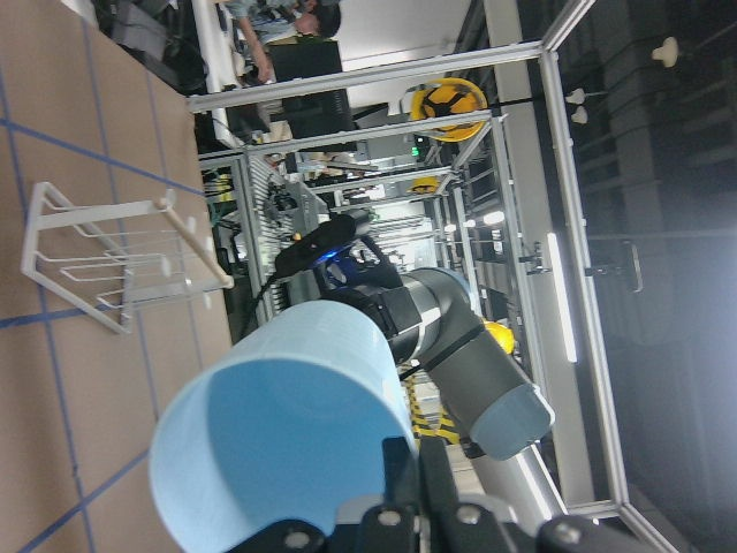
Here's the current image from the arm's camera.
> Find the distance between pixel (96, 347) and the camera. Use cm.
71.9
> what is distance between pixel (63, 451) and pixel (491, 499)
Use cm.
64.0
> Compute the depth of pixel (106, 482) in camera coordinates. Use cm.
68.3
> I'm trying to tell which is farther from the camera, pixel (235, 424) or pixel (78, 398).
pixel (78, 398)
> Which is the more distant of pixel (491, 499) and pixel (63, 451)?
pixel (63, 451)
